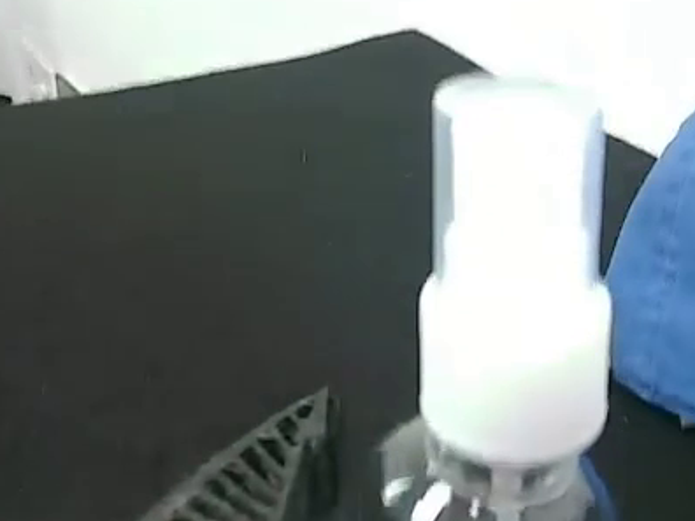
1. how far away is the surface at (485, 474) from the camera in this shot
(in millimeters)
around 112 mm
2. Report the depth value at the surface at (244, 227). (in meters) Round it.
around 0.32 m
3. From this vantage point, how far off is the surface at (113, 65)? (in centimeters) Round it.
around 97 cm
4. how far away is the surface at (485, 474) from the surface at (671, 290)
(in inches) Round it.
around 6 in
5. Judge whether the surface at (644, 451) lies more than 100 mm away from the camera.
yes
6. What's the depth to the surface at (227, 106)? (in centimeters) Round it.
around 41 cm
